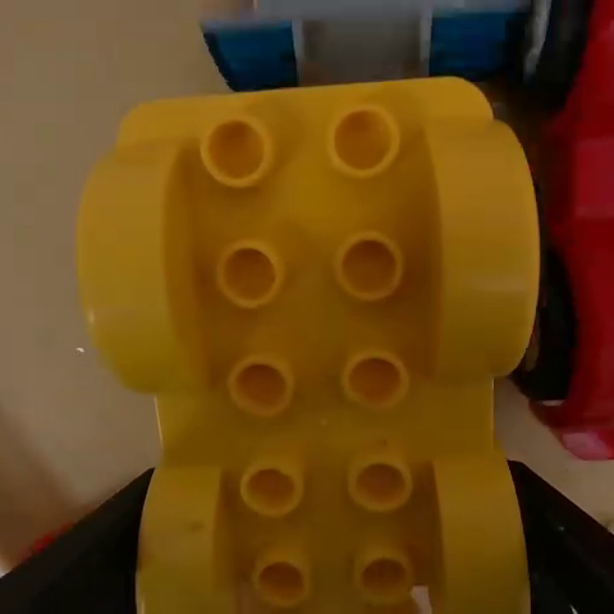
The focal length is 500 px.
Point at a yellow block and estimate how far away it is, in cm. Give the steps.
Pixel: (308, 261)
Edge pixels: (97, 346), (525, 346)
Apparent size = 525 - 97 = 428 px
True size: about 5.4 cm
Depth = focal length * true size / apparent size = 500 * 5.4 / 428 = 6.3 cm
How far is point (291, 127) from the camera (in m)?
0.066
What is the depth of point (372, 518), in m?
0.077
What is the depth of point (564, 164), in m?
0.073
